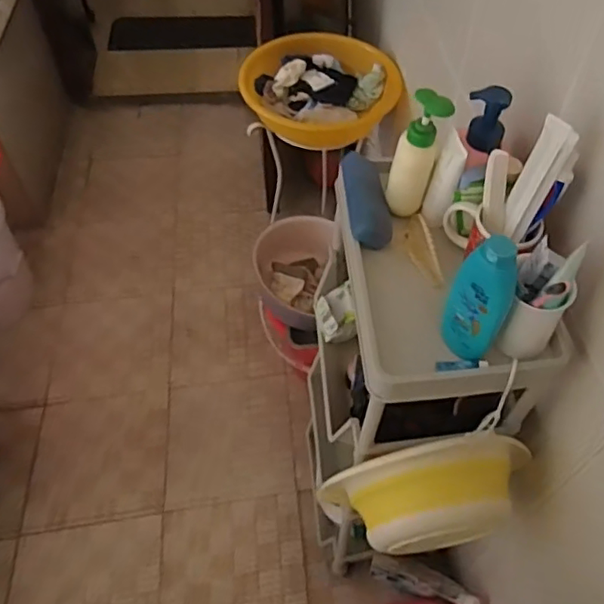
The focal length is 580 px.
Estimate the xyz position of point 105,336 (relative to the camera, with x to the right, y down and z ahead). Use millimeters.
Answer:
(-616, 86, 1961)

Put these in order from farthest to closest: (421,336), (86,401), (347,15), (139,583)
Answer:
1. (347,15)
2. (86,401)
3. (139,583)
4. (421,336)

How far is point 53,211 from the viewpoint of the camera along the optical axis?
94.09 inches

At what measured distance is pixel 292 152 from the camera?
2366 millimetres

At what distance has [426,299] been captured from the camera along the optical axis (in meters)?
0.777

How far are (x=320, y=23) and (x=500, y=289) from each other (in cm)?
198.4

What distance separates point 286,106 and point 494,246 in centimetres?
108.5

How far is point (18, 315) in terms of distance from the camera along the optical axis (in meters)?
1.936

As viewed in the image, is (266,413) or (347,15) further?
(347,15)

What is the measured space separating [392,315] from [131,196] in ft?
6.418

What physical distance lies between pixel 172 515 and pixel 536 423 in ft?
3.402

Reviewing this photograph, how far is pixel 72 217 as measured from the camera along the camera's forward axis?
2.369 m

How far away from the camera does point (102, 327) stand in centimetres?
198.2

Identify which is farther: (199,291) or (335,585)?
(199,291)

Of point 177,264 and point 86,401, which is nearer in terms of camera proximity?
point 86,401

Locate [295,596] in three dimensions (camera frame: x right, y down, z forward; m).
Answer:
(-0.002, 0.661, 1.472)

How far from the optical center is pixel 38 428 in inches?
68.47

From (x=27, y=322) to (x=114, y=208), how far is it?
668 mm

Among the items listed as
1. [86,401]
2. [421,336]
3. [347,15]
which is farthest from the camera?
[347,15]

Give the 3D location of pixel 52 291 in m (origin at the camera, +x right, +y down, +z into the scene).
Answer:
(-0.827, -0.062, 2.059)

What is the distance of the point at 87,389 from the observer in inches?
71.73

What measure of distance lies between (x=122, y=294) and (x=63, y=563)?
869 millimetres

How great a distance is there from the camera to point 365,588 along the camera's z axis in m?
1.466
